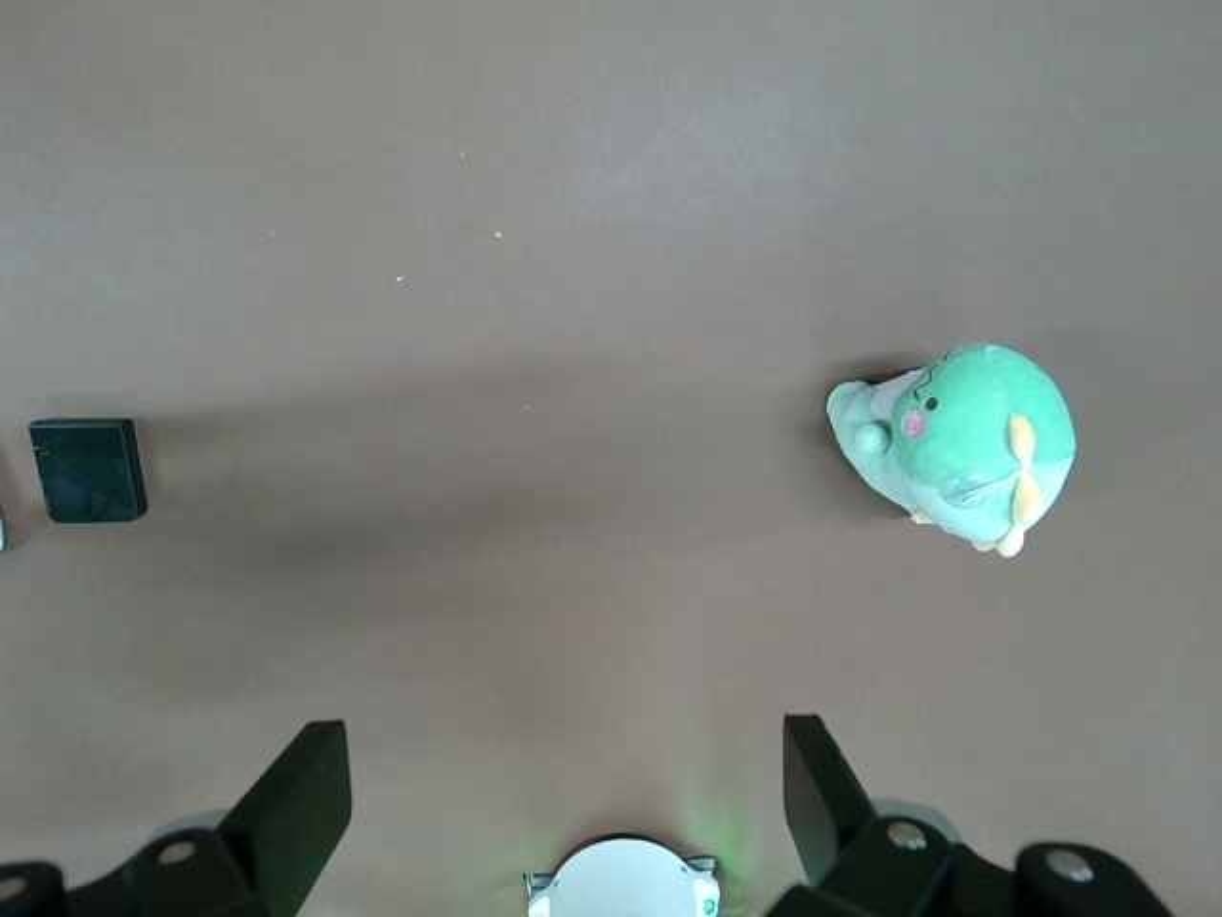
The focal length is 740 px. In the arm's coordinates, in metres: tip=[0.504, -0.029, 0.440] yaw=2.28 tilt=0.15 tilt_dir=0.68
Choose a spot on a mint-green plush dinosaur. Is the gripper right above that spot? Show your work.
Mint-green plush dinosaur: pixel (965, 440)
Spot straight below the gripper: (597, 390)
Gap right in the picture ≈ 0.220 m
Gap up in the picture ≈ -0.004 m
Picture right, in the arm's axes = (cos(yaw), sin(yaw)) = (cos(2.28), sin(2.28)) = (-0.651, 0.759)
Picture up, in the arm's axes = (-sin(yaw), cos(yaw)) = (-0.759, -0.651)
Move = gap right · picture right + gap up · picture up = 0.220 · (-0.651, 0.759) + (-0.004) · (-0.759, -0.651) = (-0.140, 0.170) m
Target = tip + move = (0.504, -0.029) + (-0.140, 0.170) = (0.364, 0.141) m
Distance to move = √((-0.140)² + 0.170²) = 0.220 m
Lined up (within 0.02 m)? 0.220 ≥ 0.02, so no
